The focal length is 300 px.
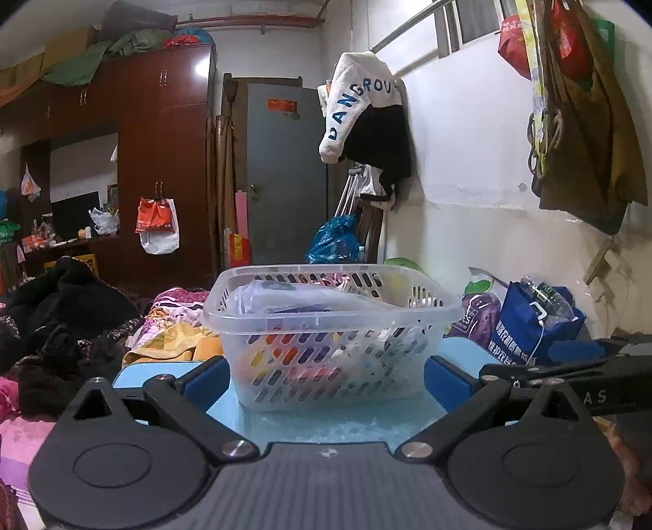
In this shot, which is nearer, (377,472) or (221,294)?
(377,472)

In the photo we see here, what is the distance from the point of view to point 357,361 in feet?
1.046

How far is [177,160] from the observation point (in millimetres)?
2017

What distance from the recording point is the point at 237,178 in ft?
8.411

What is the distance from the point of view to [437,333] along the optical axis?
0.322m

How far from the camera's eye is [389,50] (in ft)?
4.333

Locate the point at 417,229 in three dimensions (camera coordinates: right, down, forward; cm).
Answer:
(44.7, -29.3, 141.0)

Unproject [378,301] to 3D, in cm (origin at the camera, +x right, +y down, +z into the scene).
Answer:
(6.6, 1.5, 37.6)

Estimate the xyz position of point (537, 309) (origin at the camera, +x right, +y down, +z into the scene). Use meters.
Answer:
(0.569, 0.052, 0.671)

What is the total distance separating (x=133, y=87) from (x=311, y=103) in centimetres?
162.6

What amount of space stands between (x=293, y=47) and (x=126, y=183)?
82.67 inches

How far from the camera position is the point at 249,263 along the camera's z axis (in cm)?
264.5

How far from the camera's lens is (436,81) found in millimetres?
1061

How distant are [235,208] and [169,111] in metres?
1.080

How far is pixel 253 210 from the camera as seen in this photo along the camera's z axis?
2.613 metres

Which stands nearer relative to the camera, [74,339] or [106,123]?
[74,339]

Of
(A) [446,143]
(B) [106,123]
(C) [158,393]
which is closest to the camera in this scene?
(C) [158,393]

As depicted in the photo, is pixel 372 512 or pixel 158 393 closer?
pixel 372 512

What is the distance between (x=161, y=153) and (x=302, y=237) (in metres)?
1.499

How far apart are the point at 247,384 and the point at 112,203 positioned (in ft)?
9.189

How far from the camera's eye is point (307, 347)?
29.8 centimetres

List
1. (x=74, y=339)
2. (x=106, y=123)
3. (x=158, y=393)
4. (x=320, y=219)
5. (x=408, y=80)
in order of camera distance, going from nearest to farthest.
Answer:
1. (x=158, y=393)
2. (x=74, y=339)
3. (x=408, y=80)
4. (x=106, y=123)
5. (x=320, y=219)

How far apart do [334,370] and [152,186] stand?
2359mm
